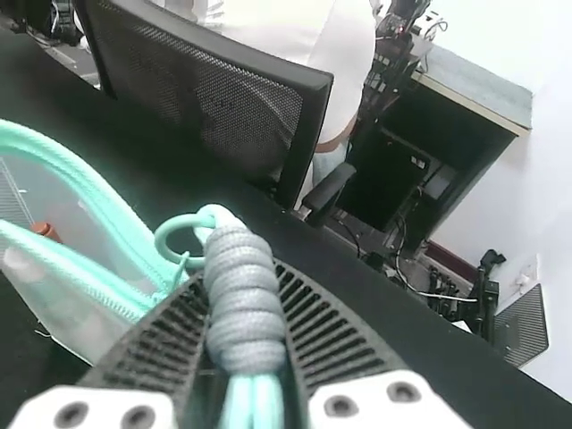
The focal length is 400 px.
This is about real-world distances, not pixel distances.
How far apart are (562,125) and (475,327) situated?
0.785 meters

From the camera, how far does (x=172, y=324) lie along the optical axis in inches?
3.89

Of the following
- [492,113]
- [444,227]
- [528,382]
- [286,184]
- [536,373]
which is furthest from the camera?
[444,227]

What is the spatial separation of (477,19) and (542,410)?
4.925 feet

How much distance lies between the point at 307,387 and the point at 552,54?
177.4 centimetres

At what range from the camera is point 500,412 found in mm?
388

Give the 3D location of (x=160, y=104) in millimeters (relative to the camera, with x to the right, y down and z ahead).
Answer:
(-193, -171, 654)

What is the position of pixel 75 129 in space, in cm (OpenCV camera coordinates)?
(-25.1, -9.9, 50.0)

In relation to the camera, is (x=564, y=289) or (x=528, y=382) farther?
(x=564, y=289)

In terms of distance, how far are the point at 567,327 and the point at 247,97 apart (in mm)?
1060

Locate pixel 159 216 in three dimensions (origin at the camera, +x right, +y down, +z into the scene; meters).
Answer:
(-0.129, 0.007, 0.435)

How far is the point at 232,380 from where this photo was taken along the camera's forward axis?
89 millimetres

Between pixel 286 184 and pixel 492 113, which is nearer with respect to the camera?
pixel 286 184

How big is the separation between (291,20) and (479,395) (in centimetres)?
49.7

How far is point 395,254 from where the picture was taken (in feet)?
6.034

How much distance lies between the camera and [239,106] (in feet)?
1.924

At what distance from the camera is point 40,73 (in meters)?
0.565

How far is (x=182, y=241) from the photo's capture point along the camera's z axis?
1.392 ft

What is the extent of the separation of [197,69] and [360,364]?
0.536 meters

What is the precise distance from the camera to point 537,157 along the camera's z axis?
152.1 cm

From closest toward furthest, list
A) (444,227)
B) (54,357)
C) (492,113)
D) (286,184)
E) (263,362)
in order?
(263,362)
(54,357)
(286,184)
(492,113)
(444,227)

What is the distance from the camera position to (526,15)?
56.49 inches
